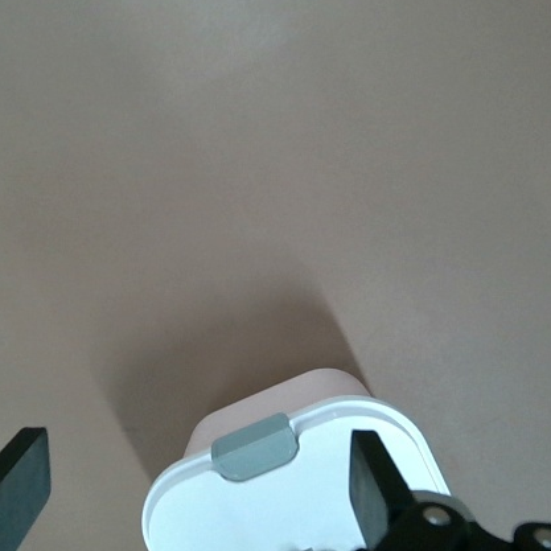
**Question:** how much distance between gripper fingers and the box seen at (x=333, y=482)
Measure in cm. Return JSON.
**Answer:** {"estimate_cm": 26.5}

